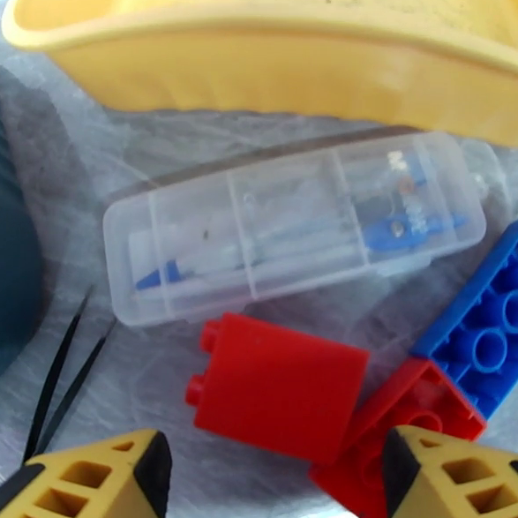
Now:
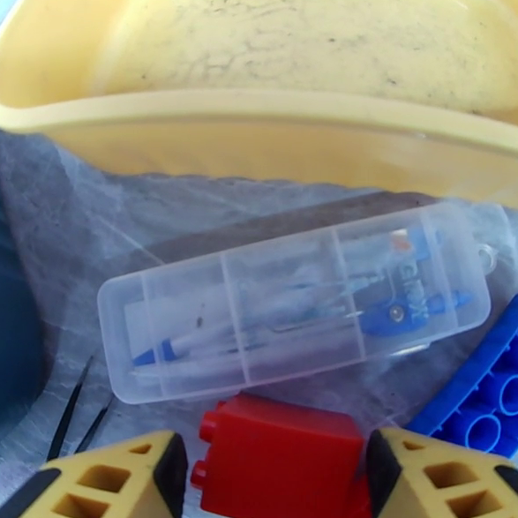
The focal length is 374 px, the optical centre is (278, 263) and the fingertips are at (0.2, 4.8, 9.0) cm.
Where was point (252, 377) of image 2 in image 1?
[258, 289]
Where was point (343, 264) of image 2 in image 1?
[344, 182]
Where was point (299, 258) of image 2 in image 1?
[302, 178]
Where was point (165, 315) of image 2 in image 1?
[171, 234]
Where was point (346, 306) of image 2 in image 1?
[348, 220]
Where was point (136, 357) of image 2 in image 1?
[139, 281]
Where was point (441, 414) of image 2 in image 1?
[446, 329]
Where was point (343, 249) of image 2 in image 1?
[344, 168]
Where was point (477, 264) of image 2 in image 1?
[472, 189]
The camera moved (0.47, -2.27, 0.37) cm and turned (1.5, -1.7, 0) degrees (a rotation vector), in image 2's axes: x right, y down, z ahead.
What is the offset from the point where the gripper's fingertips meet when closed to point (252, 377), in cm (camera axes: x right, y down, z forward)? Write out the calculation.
Match in image 1: (258, 289)
Lens distortion: small
Without the rotation = (258, 289) rotated by (-1.5, 1.7, 0) degrees = (269, 299)
Disparity in y = 299 - 377 = -78 px
Pixels from centre = 299 - 263 = 36 px
Depth = (focal length * move down - pixels from centre * move ahead) / disparity = (374 * (-2.27) - 36 * 0.37) / (-78) = (-848.98 - 13.32) / (-78) = -862.3 / (-78) = 11.1 cm
Right of the camera = (x - centre x) * depth / focal length = (252 - 278) * 11.1 / 374 = -0.8 cm
Down from the camera = (y - centre y) * depth / focal length = (377 - 263) * 11.1 / 374 = 3.4 cm
Offset = (right, down, depth) - fingertips = (-0.8, 3.4, 11.1) - (0.2, 4.8, 9.0) = (-1.0, -1.4, 2.1) cm
If I closed now, would that point be between the fingertips? no
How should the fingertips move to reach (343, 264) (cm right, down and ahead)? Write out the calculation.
Match in image 1: (344, 182)
Lens distortion: small
Without the rotation = (344, 182) rotated by (-1.5, 1.7, 0) degrees = (355, 192)
Disparity in y = 192 - 264 = -72 px
Pixels from centre = 192 - 263 = -71 px
Depth = (focal length * move down - pixels from centre * move ahead) / disparity = (374 * (-2.27) - (-71) * 0.37) / (-72) = (-848.98 - (-26.27)) / (-72) = -822.71 / (-72) = 11.4 cm
Right of the camera = (x - centre x) * depth / focal length = (343 - 278) * 11.4 / 374 = 2.0 cm
Down from the camera = (y - centre y) * depth / focal length = (264 - 263) * 11.4 / 374 = 0.0 cm
Offset = (right, down, depth) - fingertips = (2.0, 0.0, 11.4) - (0.2, 4.8, 9.0) = (1.8, -4.8, 2.4) cm
If I closed now, would that point be between the fingertips? no
